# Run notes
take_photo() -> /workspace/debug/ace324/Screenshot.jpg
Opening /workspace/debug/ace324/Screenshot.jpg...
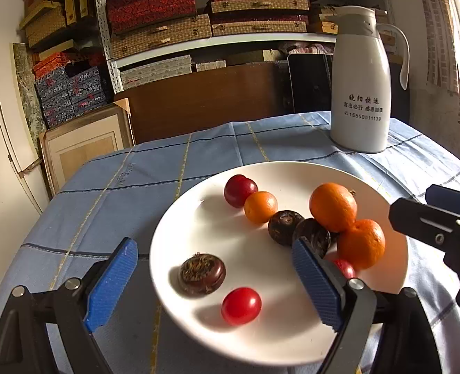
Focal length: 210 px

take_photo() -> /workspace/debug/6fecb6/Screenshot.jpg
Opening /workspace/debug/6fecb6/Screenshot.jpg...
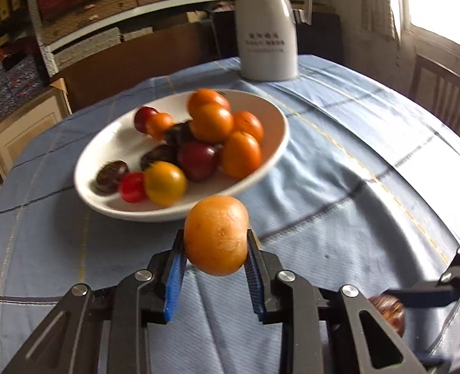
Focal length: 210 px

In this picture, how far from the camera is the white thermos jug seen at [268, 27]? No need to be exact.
Approximately 35 centimetres.
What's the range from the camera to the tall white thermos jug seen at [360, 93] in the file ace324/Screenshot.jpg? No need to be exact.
Approximately 32 centimetres.
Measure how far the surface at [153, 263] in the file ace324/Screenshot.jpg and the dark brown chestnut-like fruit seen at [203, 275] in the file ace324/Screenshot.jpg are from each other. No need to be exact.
Approximately 5 centimetres.
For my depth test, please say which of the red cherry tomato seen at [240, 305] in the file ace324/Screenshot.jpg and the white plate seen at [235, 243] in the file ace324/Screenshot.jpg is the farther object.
The white plate.
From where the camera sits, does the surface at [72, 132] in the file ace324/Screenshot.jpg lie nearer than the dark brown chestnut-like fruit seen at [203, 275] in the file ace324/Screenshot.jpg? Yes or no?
No.
